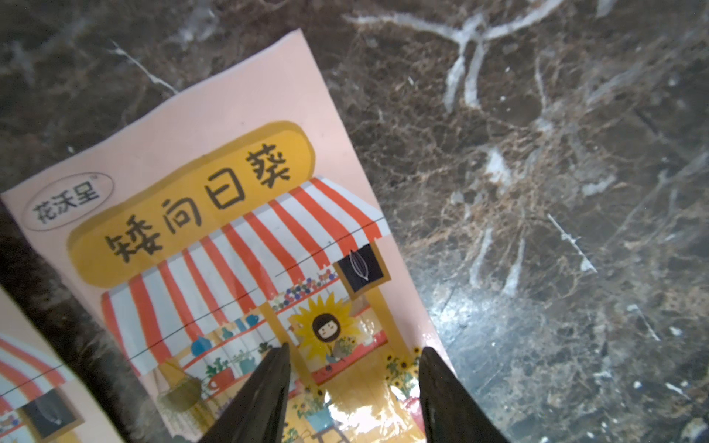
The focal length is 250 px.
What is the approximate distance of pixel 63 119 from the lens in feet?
0.276

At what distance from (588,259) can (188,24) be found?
7.02 inches

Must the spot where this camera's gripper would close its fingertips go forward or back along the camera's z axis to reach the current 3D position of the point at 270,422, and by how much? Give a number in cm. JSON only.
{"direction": "back", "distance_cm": 1.7}

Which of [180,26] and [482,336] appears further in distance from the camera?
[482,336]

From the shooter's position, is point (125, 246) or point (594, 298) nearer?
point (125, 246)

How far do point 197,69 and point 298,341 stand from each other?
100mm

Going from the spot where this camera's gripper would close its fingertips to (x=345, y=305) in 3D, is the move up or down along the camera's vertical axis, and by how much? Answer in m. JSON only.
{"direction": "up", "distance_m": 0.020}

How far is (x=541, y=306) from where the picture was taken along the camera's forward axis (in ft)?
0.353

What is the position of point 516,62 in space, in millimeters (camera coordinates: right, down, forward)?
(64, -58, 96)

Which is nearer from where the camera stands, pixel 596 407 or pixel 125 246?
pixel 125 246

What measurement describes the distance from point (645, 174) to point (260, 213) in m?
0.161

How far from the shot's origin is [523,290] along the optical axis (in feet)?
0.348

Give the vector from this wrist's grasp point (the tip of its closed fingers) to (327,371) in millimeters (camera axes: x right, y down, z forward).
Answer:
(-10, 5, 4)

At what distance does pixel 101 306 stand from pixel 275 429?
75 mm

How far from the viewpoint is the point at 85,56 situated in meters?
0.083

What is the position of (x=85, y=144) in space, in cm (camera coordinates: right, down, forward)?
(-9.2, -2.5, 8.5)

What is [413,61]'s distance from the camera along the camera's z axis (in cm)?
9.3

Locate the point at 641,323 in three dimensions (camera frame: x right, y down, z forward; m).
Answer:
(0.133, 0.043, 0.113)

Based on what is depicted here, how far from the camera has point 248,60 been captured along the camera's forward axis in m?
0.087

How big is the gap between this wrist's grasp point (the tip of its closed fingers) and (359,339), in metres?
0.008

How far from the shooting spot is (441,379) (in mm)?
75

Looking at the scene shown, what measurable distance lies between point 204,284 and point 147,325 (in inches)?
0.99

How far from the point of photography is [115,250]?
0.089 meters

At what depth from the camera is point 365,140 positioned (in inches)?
3.70

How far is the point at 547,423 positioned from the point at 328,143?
0.153 metres
